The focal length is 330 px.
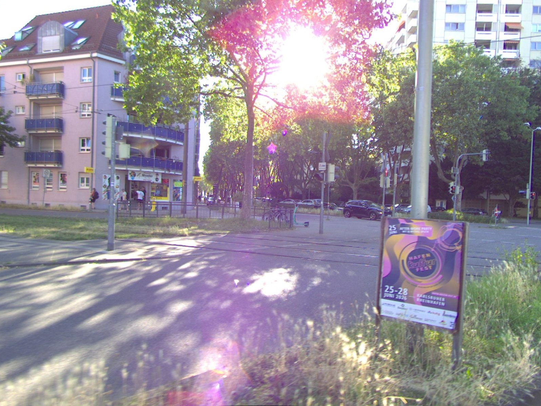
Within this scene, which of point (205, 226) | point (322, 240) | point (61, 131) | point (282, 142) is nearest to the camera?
point (322, 240)

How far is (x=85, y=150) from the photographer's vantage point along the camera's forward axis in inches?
1059

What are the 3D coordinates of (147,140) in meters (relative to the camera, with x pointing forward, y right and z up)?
(29.76, -11.07, 5.39)

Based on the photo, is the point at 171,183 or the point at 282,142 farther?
the point at 171,183

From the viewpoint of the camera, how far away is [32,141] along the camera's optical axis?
28672 mm

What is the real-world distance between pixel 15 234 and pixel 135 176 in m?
19.0

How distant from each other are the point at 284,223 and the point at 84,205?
761 inches

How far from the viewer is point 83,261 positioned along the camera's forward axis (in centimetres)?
712

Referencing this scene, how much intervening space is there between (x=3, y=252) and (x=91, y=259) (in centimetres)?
208

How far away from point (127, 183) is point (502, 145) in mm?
45126

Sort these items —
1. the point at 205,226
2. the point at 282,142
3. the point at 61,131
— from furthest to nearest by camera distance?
the point at 61,131 → the point at 282,142 → the point at 205,226

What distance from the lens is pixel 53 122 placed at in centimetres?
2706

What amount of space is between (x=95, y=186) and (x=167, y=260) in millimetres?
22662

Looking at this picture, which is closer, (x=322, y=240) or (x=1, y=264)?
(x=1, y=264)

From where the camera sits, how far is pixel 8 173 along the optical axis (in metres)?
29.1

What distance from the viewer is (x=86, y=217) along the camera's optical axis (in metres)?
17.6

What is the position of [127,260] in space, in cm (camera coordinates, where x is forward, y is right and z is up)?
(732, -319, -123)

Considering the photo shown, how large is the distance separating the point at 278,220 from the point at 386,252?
14.0 metres

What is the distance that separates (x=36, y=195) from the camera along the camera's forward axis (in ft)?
92.8

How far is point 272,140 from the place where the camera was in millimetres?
20757

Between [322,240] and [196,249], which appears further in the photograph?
[322,240]

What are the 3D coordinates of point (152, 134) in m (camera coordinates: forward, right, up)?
(29.04, -10.35, 5.77)

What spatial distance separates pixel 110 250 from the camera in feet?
26.6
